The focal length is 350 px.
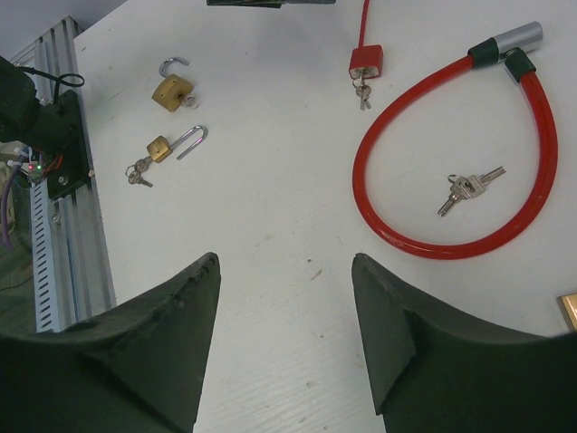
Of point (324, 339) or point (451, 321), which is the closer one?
point (451, 321)

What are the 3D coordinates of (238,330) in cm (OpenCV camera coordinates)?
(-5.0, 11.4, 35.1)

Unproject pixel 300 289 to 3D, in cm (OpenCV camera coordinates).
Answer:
(1.1, 7.1, 34.4)

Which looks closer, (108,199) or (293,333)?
(293,333)

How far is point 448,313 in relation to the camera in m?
0.084

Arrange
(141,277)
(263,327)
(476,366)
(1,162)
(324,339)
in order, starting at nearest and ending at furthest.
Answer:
(476,366), (324,339), (263,327), (141,277), (1,162)

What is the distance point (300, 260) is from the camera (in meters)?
0.353

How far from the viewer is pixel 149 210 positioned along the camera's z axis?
0.446 metres

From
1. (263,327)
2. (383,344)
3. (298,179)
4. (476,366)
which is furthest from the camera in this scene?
(298,179)

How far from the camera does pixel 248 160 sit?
1.369 feet

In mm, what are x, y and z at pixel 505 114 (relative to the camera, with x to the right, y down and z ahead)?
(206, -97, 331)

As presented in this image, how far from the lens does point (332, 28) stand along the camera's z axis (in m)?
0.442

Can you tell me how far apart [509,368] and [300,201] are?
12.98 inches

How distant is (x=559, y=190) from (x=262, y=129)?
0.996 feet

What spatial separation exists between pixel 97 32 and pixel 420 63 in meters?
0.574

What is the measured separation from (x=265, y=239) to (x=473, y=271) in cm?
19.8

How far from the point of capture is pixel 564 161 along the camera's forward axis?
300 millimetres

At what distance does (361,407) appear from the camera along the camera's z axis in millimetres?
291

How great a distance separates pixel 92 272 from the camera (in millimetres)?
448

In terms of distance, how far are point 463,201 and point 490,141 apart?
0.065 metres

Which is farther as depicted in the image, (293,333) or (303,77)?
(303,77)

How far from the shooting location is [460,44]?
0.373m

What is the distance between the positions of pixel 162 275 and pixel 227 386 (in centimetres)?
14.6
